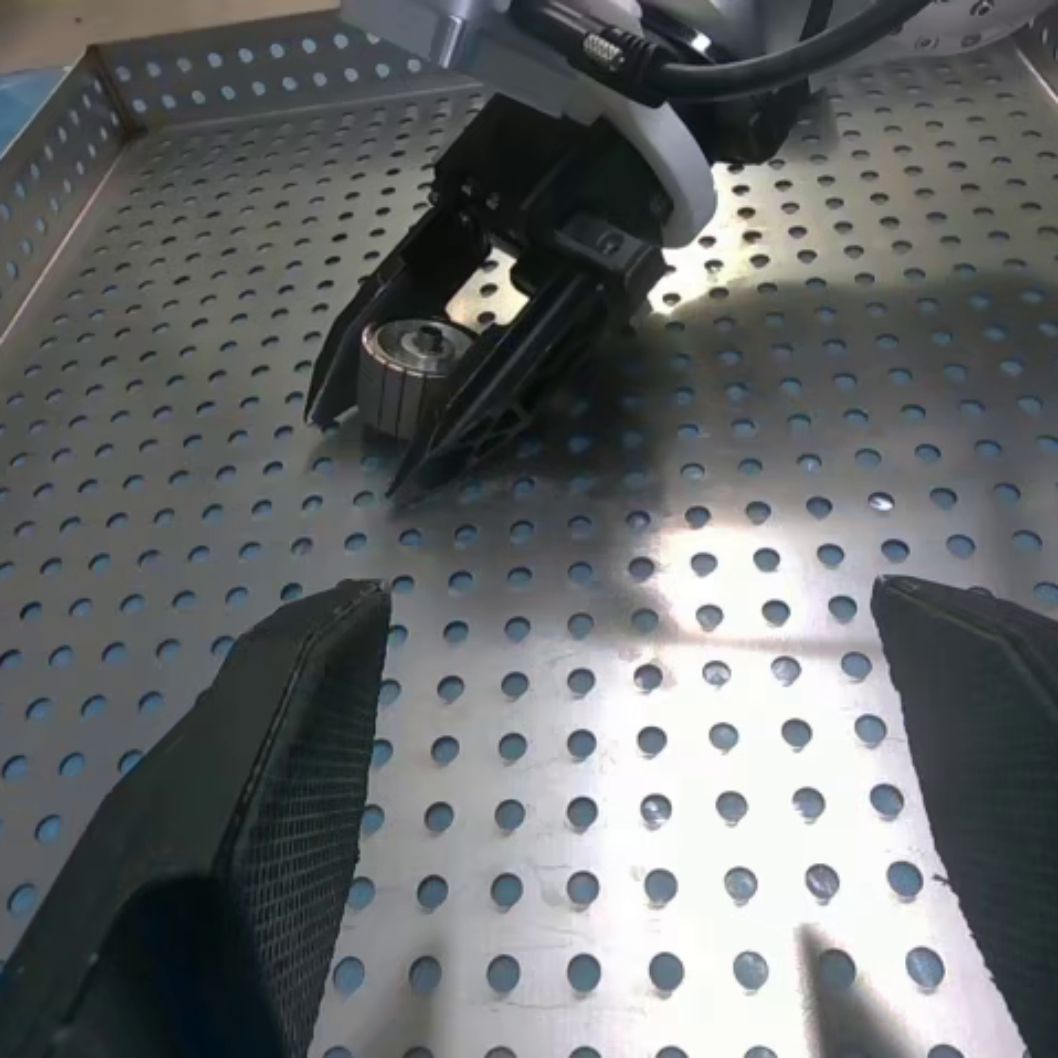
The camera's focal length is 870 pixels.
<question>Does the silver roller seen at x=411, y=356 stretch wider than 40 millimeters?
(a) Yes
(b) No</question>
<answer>b</answer>
